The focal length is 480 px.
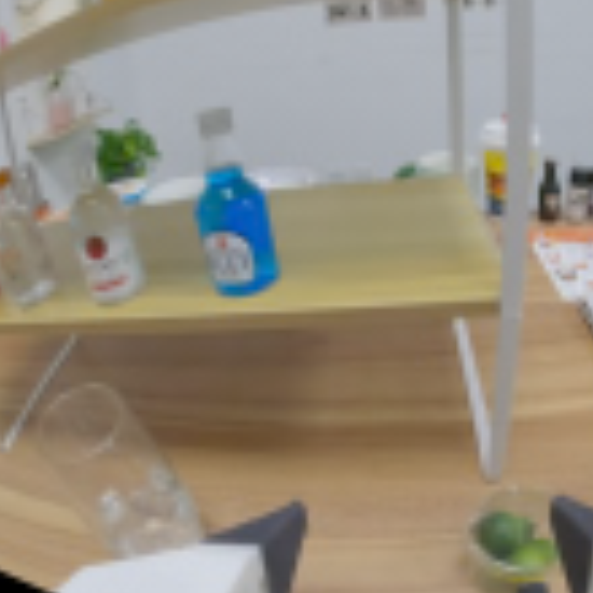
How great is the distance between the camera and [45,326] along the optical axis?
11.21 inches

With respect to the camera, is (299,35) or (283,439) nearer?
(283,439)

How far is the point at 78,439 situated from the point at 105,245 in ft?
0.391

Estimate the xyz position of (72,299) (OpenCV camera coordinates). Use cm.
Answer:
(-15.8, 0.3, 30.2)

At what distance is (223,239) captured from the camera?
0.244m

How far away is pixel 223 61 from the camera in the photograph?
1.887 meters

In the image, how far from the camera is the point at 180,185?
0.710 m

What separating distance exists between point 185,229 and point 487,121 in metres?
1.820

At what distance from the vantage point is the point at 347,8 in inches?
65.65

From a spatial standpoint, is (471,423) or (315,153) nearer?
(471,423)

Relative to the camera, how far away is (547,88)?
165.9cm

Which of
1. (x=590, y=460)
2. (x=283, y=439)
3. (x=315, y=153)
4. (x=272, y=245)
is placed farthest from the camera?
(x=315, y=153)

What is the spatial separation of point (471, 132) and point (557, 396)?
1.775 m

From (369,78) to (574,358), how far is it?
1.732m

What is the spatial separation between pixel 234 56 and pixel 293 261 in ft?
6.224

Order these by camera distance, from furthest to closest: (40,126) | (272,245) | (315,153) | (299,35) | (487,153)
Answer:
(315,153)
(299,35)
(40,126)
(487,153)
(272,245)

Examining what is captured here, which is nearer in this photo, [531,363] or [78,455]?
[78,455]

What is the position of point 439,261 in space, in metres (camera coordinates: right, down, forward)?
(0.081, -0.020, 0.260)

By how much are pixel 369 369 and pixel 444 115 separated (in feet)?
5.644

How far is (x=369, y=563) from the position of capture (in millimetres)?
267

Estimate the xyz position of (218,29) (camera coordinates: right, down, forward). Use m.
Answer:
(-0.407, -1.142, 1.812)

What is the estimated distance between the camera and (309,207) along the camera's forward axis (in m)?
0.367

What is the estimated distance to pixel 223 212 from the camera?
0.238 meters
